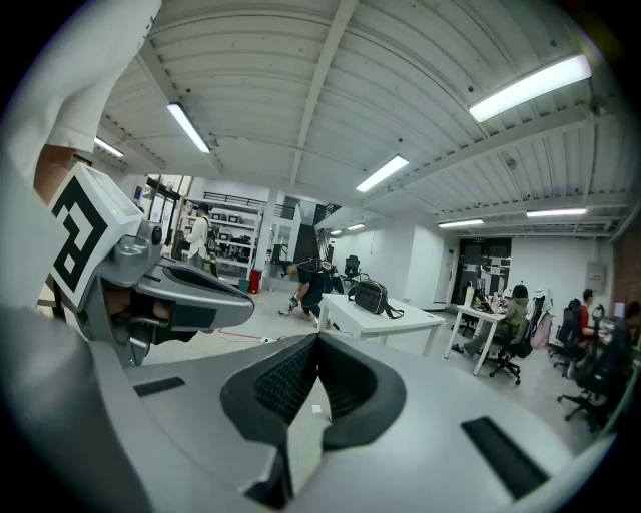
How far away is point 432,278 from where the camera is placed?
12.413ft

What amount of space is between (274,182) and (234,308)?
13.182 ft

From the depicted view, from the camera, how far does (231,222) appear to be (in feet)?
9.531

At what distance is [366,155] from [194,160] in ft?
12.697

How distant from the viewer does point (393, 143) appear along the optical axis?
1686 mm

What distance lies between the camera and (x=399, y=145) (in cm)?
168.9

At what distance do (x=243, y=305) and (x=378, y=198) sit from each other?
3.767m

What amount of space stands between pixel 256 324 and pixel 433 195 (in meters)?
4.103

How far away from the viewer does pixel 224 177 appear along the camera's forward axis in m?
3.105

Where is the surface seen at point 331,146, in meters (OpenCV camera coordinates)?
(0.196, -1.885, 2.068)

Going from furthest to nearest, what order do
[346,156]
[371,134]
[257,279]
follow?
1. [257,279]
2. [346,156]
3. [371,134]

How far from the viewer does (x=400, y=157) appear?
1.499 m

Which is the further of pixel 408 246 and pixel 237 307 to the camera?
pixel 408 246

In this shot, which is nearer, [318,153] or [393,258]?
[318,153]

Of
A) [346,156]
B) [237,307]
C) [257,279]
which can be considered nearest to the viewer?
[237,307]

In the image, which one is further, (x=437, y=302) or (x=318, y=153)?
(x=437, y=302)

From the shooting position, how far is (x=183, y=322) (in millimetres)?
79

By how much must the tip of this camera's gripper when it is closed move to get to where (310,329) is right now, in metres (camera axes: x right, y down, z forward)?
(-0.109, 0.917, 2.013)

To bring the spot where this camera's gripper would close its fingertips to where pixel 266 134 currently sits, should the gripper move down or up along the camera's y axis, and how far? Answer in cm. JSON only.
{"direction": "up", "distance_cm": 210.3}

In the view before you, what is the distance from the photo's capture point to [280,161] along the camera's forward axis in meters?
2.705

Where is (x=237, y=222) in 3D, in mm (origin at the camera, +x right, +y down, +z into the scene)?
(-1742, -875, 2955)

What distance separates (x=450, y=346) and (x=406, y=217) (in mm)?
3399

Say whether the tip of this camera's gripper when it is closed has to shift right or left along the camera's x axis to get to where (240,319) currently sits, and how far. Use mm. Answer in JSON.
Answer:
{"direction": "left", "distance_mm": 61}

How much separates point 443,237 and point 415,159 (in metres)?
3.078

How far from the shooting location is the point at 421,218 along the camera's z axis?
3.563 m

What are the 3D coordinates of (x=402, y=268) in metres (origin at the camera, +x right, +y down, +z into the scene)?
(2.263, 0.122, 3.786)

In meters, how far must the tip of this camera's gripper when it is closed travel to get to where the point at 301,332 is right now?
2.099
